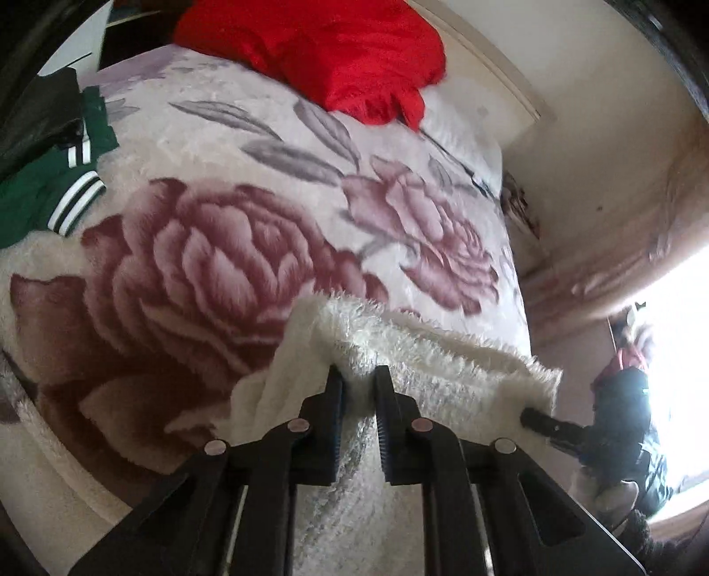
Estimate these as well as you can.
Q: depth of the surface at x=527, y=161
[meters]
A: I'd estimate 1.195 m.
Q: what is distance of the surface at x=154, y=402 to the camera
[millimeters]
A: I'd estimate 175 mm.
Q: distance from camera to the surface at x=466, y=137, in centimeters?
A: 94.1 cm or so.
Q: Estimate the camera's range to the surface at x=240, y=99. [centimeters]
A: The surface at x=240, y=99 sits about 40.1 cm away.
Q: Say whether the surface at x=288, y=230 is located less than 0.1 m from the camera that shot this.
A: no
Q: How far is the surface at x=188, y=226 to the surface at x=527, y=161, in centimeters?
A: I'd say 165.1 cm.
